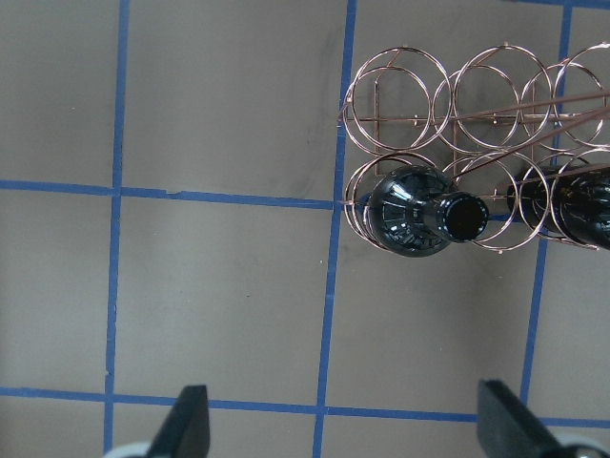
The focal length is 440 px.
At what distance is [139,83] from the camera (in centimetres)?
47.7

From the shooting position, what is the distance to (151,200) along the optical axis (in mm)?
489

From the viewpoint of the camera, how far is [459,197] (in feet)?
0.791

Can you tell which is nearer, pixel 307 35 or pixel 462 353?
pixel 307 35

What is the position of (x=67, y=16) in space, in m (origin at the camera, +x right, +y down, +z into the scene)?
(-0.260, -0.224, 0.469)

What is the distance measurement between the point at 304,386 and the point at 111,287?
24.7 centimetres

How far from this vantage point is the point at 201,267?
0.497 metres

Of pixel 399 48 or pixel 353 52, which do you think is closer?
pixel 399 48

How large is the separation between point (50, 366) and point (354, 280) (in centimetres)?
36.3

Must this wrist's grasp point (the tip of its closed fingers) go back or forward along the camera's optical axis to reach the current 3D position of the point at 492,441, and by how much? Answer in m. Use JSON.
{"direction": "back", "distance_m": 0.026}

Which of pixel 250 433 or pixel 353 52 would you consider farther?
pixel 250 433

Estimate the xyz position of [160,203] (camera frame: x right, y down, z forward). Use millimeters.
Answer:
(-166, -25, 489)

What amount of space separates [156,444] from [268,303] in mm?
393

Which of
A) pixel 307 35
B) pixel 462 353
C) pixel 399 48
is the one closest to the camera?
pixel 399 48

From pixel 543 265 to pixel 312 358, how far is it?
11.29 inches

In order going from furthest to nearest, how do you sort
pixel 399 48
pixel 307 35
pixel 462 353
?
pixel 462 353 → pixel 307 35 → pixel 399 48

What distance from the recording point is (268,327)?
50.5cm

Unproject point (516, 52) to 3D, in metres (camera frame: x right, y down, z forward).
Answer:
(0.226, -0.192, 0.483)

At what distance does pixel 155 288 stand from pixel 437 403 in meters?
0.352

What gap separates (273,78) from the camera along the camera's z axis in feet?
1.575

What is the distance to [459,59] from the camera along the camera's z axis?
0.484m

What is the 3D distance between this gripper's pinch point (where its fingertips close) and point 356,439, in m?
0.410

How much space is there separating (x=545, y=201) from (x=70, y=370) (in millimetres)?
539

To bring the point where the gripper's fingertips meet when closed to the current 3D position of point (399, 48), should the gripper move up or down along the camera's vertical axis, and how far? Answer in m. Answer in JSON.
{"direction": "up", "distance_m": 0.213}

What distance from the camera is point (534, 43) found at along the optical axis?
0.484 meters

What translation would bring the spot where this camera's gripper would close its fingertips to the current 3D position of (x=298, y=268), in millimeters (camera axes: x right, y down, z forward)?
(-24, -12, 340)

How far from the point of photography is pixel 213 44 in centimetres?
47.5
